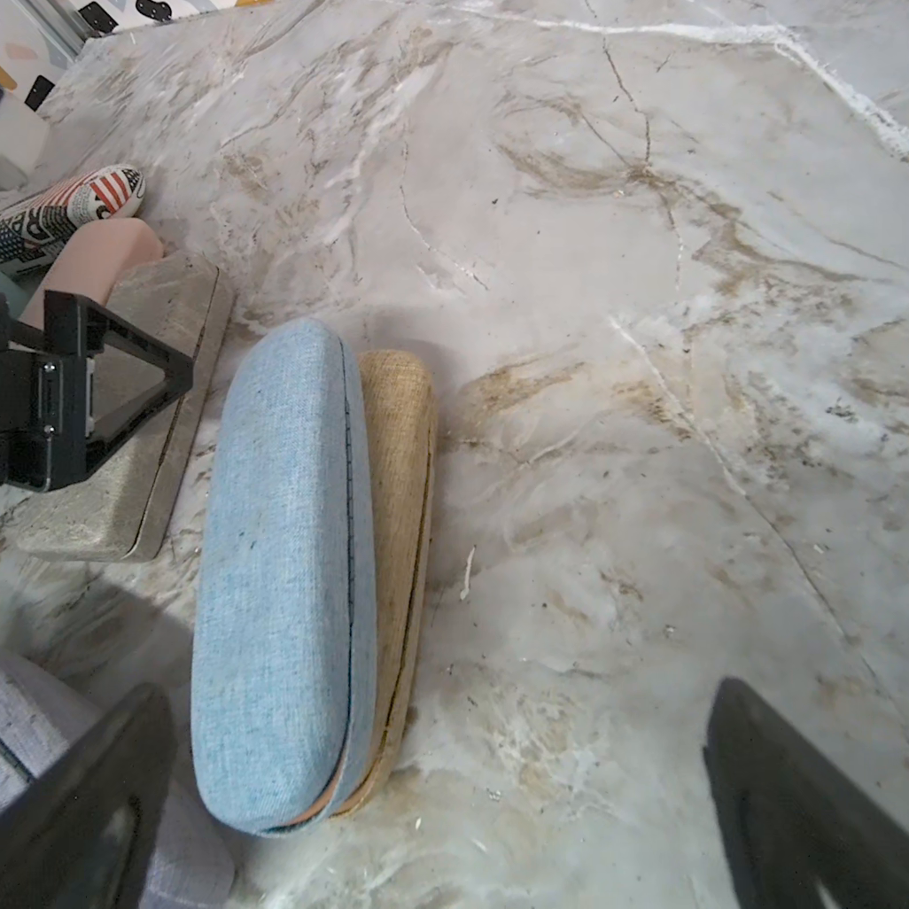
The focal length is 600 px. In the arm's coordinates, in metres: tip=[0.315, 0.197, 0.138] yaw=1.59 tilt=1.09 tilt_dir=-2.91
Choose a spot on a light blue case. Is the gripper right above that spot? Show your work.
Light blue case: at (284, 630)
Going straight down, the gripper lands at: (583, 759)
Error right in the picture ≈ -0.069 m
Error up in the picture ≈ 0.027 m
Picture right, in the arm's axes = (cos(yaw), sin(yaw)) = (cos(1.59), sin(1.59)) = (-0.019, 1.000)
Picture up, in the arm's axes = (-sin(yaw), cos(yaw)) = (-1.000, -0.019)
Move = error right × picture right + error up × picture up = -0.069 × (-0.019, 1.000) + 0.027 × (-1.000, -0.019) = (-0.026, -0.070) m
Target = tip + move = (0.315, 0.197) + (-0.026, -0.070) = (0.289, 0.127) m
Distance to move = √((-0.026)² + (-0.070)²) = 0.075 m
Lined up (within 0.02 m)? 0.075 ≥ 0.02, so no
